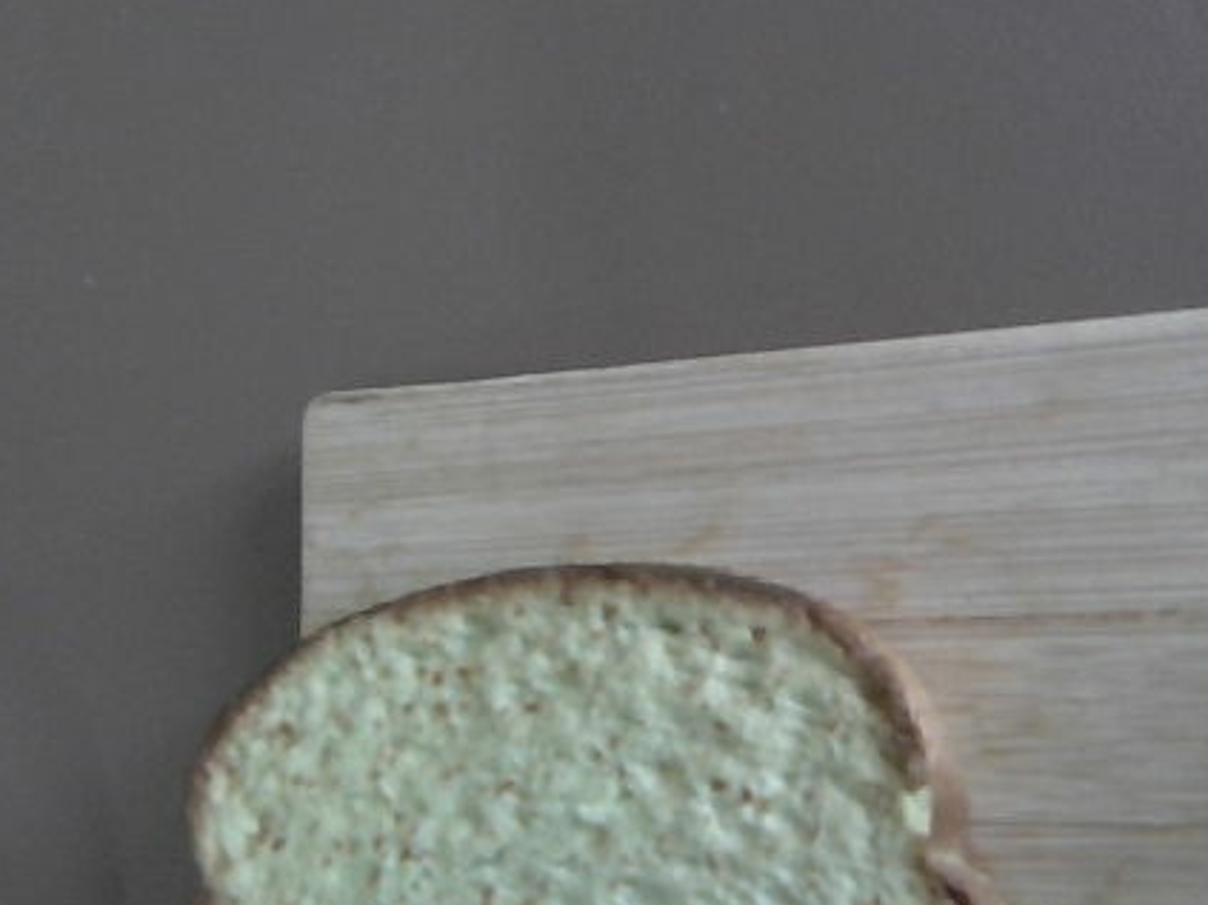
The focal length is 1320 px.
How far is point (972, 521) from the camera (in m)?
0.177
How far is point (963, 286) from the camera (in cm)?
19.8
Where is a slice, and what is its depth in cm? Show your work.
Position in the image: (561, 852)
Edges: (192, 833), (966, 833)
Size in pixels = 966 − 192 = 774 px
True size ≈ 10.0 cm
Depth = focal length × true size / size in pixels = 1320 × 10.0 / 774 = 17.1 cm
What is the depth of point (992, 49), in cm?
20.3
